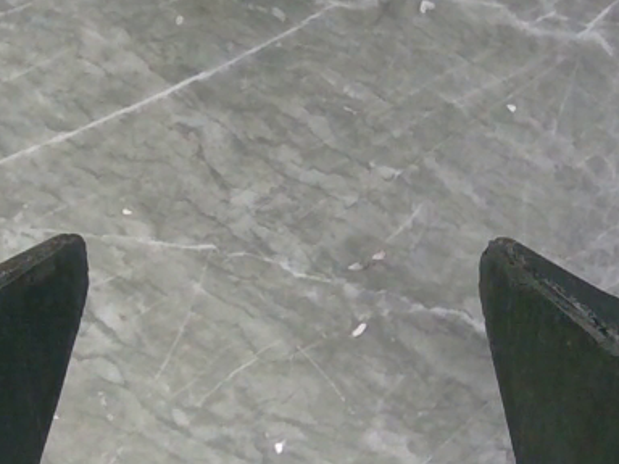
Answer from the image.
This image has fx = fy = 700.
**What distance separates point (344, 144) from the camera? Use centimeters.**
37.3

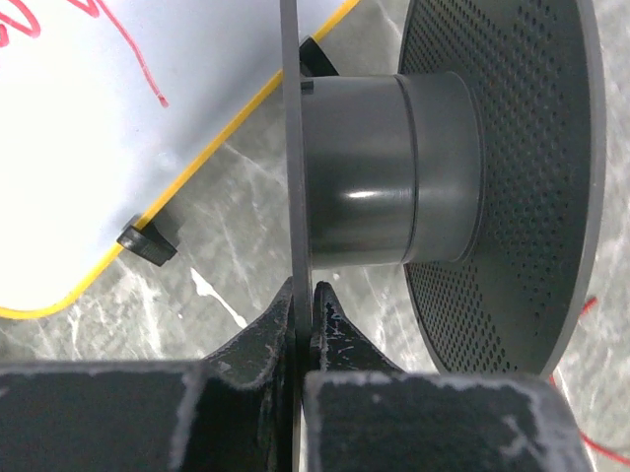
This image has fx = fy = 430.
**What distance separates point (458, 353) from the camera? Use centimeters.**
16.4

